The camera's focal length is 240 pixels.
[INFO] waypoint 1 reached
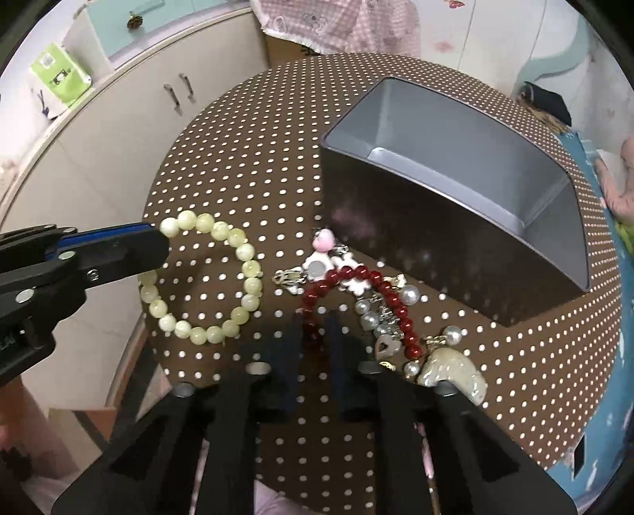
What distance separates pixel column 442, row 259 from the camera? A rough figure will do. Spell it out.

Ten centimetres.

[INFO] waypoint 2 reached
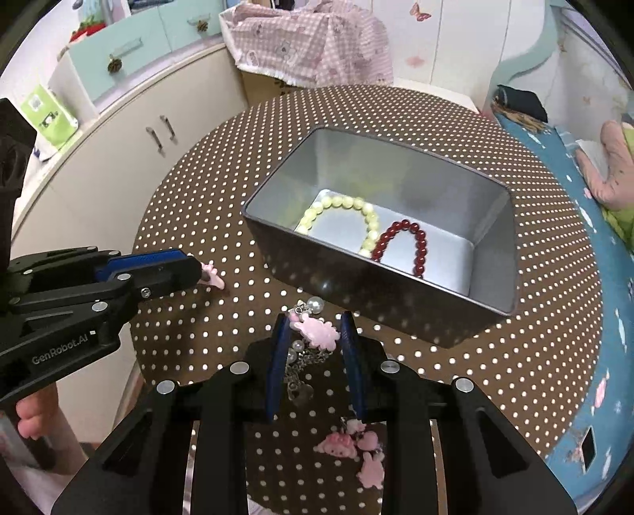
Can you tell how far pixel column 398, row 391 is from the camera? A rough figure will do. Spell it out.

Six centimetres.

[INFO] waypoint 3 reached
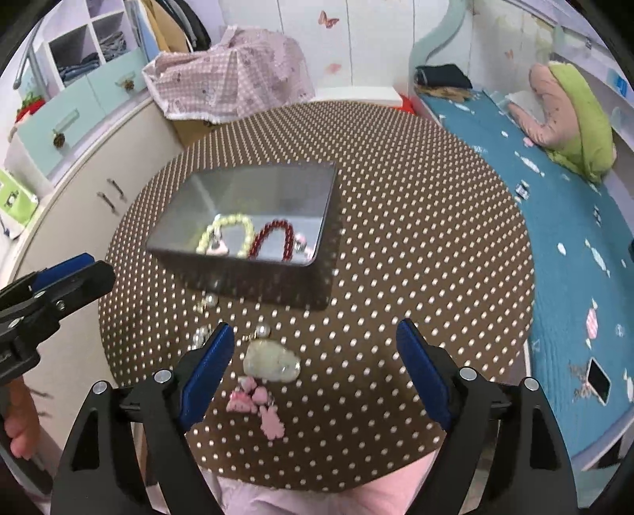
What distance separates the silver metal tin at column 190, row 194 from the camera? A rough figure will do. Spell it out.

Twenty-one centimetres.

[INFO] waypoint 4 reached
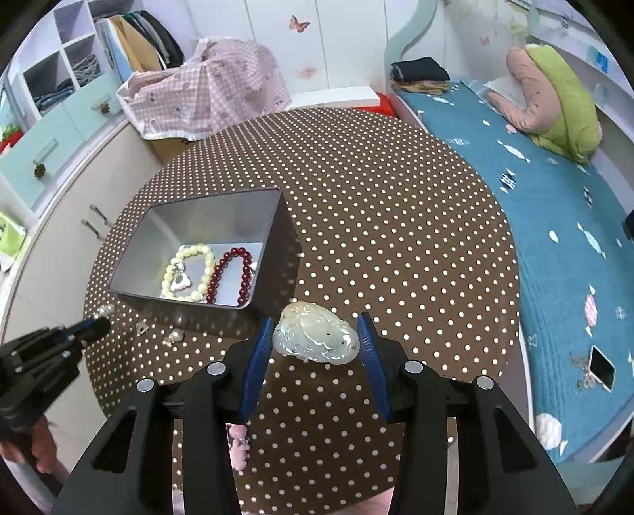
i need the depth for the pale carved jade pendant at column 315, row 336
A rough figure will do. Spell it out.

Eleven centimetres.

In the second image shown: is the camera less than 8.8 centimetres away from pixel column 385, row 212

Nope.

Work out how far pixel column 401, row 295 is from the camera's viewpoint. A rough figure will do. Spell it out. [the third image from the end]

Eleven centimetres.

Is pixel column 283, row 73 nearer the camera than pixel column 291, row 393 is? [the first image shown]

Nope.

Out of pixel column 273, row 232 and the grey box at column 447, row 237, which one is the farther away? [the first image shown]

Pixel column 273, row 232.

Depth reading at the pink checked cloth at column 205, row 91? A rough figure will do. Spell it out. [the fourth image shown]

Sixty-eight centimetres.

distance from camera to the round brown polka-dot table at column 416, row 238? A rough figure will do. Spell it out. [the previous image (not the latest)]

Twenty-one centimetres.

